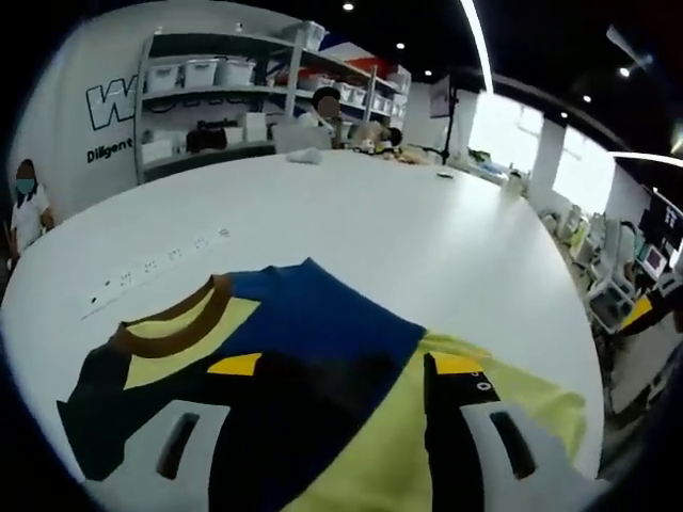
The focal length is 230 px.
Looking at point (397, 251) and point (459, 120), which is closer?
point (397, 251)

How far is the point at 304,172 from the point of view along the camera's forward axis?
65.8cm

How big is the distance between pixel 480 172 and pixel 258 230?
3.13m

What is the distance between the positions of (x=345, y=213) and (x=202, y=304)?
29.0 centimetres

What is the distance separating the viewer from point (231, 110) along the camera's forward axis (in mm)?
1918

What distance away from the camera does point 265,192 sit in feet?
1.53

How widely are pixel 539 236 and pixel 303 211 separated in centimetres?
68.8

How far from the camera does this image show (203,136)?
138.1cm

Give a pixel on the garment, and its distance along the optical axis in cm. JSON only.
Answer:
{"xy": [320, 341], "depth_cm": 17.1}

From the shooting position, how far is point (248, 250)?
0.896 feet

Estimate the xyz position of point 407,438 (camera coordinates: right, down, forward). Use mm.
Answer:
(40, 121, 110)

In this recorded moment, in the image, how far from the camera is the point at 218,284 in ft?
0.65

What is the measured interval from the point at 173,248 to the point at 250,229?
0.403 ft

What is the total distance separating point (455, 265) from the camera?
304 mm

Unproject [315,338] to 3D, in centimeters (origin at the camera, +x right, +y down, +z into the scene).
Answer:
(-2.5, 6.6, 17.2)

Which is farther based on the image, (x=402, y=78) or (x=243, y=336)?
(x=402, y=78)

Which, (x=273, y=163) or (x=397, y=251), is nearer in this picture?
(x=397, y=251)

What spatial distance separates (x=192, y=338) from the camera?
0.482ft
